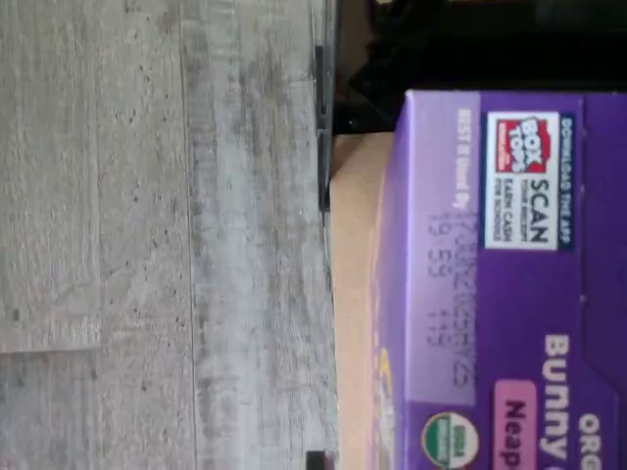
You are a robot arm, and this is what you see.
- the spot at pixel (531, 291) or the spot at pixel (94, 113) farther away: spot at pixel (94, 113)
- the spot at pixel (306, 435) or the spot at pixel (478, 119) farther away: spot at pixel (306, 435)
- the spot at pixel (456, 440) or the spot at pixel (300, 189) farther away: spot at pixel (300, 189)
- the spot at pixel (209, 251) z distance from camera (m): 0.38
